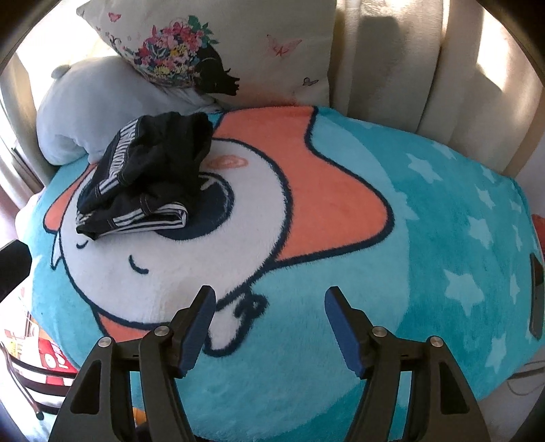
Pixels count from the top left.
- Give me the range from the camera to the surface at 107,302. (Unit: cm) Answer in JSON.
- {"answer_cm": 15.3}
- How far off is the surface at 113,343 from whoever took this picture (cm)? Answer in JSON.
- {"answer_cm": 6.0}
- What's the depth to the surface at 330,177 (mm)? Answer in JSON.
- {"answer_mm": 215}
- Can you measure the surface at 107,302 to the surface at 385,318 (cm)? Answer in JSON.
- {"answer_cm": 25.4}
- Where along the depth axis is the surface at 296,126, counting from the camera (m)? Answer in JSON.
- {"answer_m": 0.256}
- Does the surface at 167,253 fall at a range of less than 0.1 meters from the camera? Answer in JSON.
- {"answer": false}
